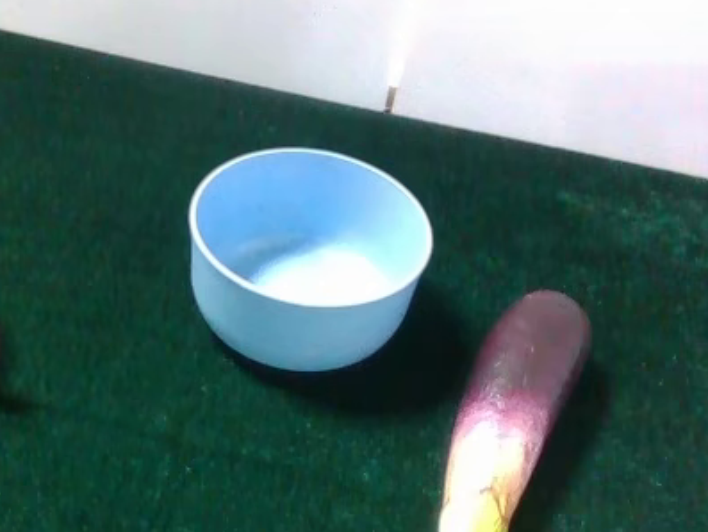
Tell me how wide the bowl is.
It measures about 10.9 cm.

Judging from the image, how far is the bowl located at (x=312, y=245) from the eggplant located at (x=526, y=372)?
That's roughly 14.5 cm.

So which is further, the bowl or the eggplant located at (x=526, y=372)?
The bowl is the more distant one.

